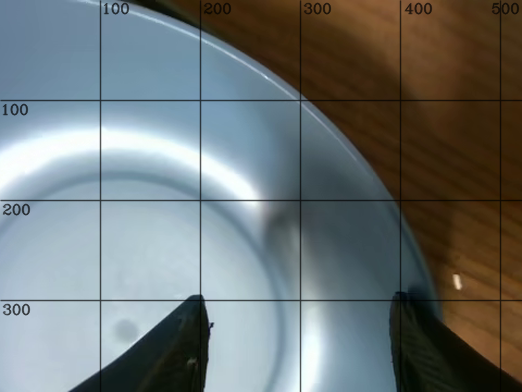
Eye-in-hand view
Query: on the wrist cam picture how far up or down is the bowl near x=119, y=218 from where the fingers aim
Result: Up by 0.5 in.
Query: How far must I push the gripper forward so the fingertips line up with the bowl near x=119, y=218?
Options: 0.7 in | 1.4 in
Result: 1.4 in
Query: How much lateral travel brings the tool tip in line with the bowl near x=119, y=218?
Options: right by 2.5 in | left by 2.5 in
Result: left by 2.5 in
